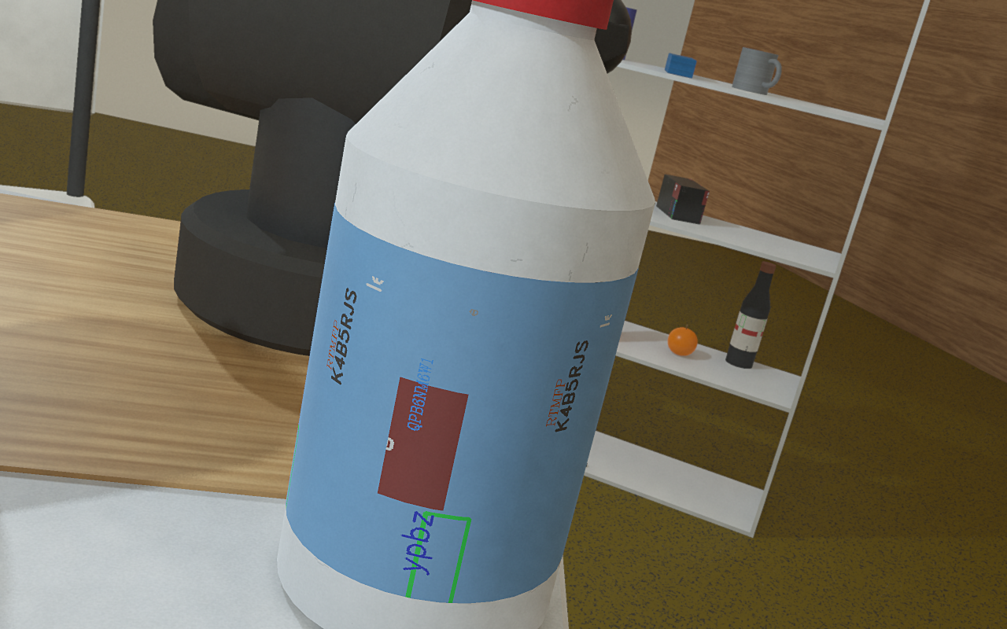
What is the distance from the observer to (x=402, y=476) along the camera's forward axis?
0.200 metres

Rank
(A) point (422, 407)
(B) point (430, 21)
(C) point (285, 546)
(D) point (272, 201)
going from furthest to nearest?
(D) point (272, 201) > (B) point (430, 21) > (C) point (285, 546) > (A) point (422, 407)

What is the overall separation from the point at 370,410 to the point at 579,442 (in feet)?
0.149

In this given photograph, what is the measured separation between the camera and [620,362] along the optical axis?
2.949 m

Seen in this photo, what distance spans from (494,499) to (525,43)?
9.0 centimetres

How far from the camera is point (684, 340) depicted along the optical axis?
6.988ft

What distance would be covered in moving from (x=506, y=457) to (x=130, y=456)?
120mm

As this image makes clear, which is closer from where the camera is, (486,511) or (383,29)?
(486,511)

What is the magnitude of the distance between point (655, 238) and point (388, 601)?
4.608 metres

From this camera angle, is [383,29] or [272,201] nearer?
[383,29]

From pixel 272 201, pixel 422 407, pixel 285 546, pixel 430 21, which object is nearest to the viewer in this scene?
pixel 422 407

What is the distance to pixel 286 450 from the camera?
0.947ft

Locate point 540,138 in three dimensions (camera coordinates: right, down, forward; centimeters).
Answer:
(0.7, -3.3, 18.6)

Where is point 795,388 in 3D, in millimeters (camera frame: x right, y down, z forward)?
(618, 156, 2122)

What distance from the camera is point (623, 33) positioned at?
671 millimetres

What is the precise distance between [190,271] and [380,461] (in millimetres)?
191

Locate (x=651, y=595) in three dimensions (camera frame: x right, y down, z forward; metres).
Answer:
(0.264, 0.501, 1.787)

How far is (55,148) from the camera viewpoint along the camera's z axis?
3935mm

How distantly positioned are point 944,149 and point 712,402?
73.05 inches

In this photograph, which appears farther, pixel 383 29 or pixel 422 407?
pixel 383 29

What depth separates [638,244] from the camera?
20.4cm

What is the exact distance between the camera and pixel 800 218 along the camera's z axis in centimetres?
464.8

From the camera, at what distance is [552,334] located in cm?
19.4
